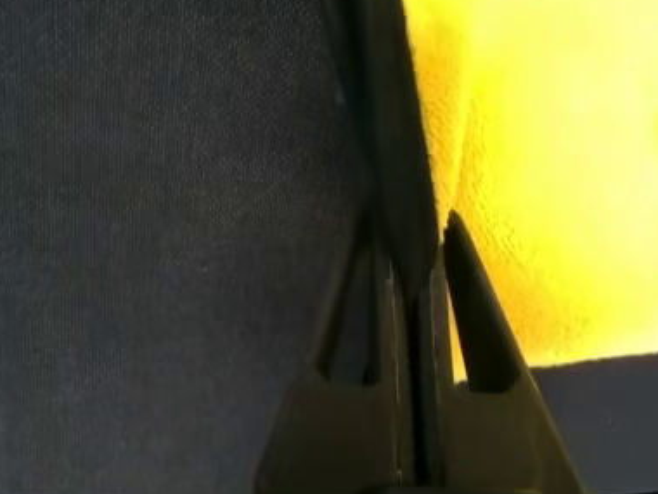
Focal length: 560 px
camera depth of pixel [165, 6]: 6.6 inches
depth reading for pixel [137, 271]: 7.8 inches
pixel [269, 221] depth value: 7.9 inches
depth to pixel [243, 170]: 7.6 inches
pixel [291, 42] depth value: 7.1 inches
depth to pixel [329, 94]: 7.4 inches
